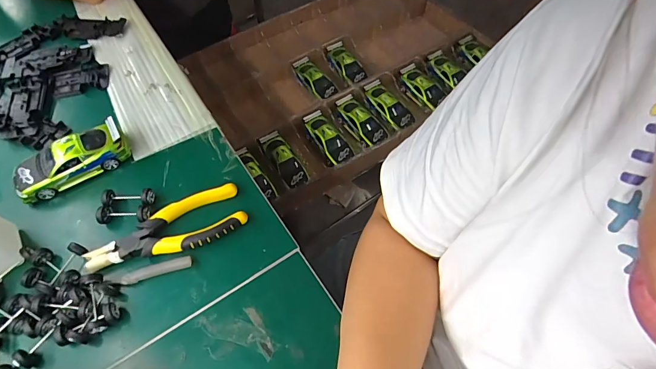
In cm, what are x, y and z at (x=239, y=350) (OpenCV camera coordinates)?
(-8.1, 15.1, 33.1)

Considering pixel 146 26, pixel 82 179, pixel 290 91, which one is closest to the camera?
pixel 82 179

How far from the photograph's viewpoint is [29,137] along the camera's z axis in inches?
17.16

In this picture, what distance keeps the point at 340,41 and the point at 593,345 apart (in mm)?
754

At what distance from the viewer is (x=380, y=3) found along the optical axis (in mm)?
951

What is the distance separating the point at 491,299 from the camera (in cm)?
26.1

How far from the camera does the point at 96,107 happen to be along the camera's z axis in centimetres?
46.7

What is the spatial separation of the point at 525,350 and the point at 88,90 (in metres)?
0.568

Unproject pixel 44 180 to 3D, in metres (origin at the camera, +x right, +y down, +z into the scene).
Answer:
(-0.317, -0.005, 0.387)

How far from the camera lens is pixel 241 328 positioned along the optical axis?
1.119 ft

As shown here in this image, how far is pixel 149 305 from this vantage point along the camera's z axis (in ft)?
1.158

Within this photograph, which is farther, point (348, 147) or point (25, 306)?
point (348, 147)

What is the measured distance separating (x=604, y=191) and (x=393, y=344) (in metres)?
0.176

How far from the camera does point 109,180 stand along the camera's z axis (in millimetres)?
424

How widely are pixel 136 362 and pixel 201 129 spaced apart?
10.56 inches

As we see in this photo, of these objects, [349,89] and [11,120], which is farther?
[349,89]

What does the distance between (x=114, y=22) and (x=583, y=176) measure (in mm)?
634

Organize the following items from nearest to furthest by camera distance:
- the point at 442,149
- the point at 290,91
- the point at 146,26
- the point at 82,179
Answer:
the point at 442,149, the point at 82,179, the point at 146,26, the point at 290,91

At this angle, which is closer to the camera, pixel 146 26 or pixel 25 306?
pixel 25 306

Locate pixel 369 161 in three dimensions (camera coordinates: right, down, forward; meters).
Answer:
(0.075, -0.044, 0.692)

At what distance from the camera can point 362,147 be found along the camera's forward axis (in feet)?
2.289

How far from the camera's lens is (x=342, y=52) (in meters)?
0.817

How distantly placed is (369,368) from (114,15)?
0.618 meters
